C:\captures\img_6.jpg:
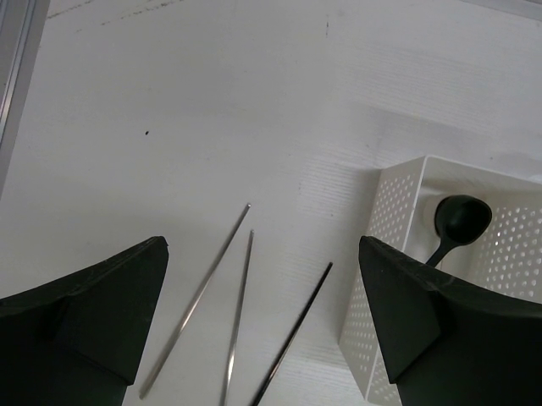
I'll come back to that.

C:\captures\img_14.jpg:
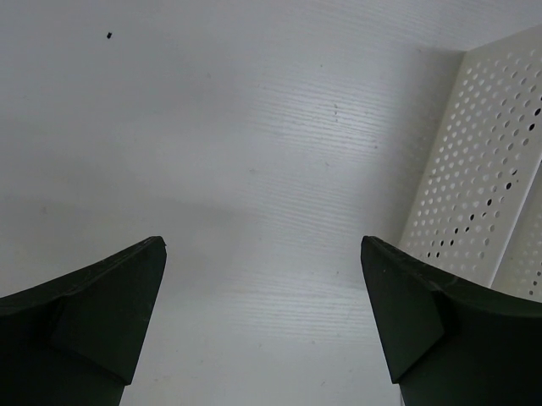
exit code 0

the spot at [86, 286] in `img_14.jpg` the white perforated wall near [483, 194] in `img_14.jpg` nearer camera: The spot at [86, 286] in `img_14.jpg`.
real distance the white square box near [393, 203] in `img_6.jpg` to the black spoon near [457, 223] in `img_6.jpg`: 6.7cm.
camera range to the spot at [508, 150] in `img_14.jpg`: 20.7cm.
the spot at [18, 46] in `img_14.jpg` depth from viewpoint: 21.8cm.
